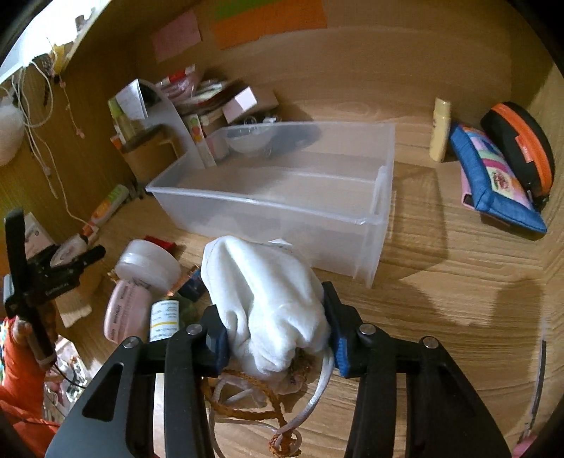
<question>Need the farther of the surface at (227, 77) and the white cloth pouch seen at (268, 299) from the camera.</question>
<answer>The surface at (227, 77).</answer>
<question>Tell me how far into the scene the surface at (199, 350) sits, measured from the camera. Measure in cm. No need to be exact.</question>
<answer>7 cm.</answer>
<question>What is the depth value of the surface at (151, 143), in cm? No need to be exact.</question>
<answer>30 cm.</answer>
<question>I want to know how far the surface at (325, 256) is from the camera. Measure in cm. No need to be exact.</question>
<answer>17 cm.</answer>
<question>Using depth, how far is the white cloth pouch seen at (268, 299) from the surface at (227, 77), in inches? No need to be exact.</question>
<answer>17 in.</answer>
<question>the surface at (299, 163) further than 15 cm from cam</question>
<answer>Yes.</answer>
